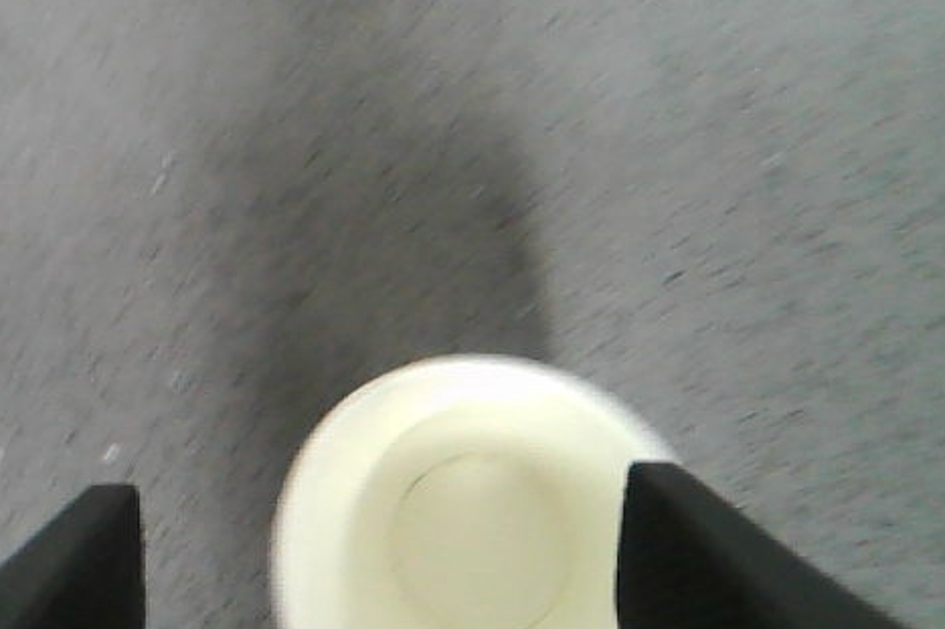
Q: Should you shift left or right to be lined up with the cup?
A: right
Q: I need the approach-axis distance from the fingertips to the cup. (in centimeters)
A: 17.4 centimeters
